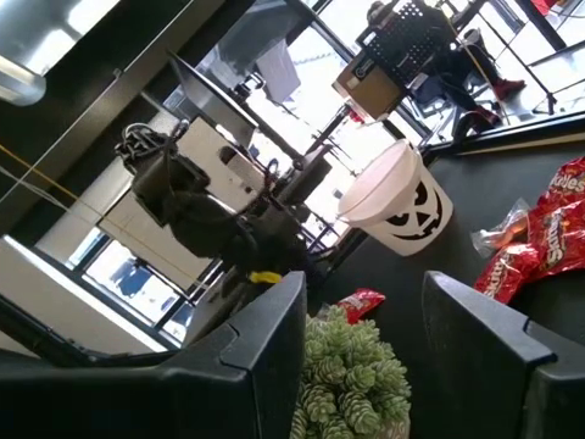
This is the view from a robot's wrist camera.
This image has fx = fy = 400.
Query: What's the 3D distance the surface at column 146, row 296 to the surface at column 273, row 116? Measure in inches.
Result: 76.5 inches
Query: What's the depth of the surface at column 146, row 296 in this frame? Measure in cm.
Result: 362.0 centimeters
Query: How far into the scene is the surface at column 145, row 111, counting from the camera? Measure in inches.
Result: 140.1 inches
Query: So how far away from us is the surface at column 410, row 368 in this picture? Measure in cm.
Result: 38.3 centimeters
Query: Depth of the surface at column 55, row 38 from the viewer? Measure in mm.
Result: 3246 millimeters
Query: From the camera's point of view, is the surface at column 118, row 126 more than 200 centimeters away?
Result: yes
